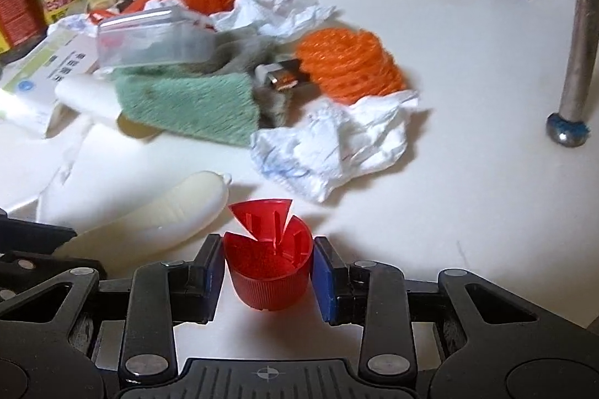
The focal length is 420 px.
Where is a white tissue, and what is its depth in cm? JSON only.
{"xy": [340, 142], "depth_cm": 19.5}
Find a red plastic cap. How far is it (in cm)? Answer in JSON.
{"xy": [269, 267], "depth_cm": 14.0}
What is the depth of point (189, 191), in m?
0.206
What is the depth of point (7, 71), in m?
0.519
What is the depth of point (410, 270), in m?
0.165
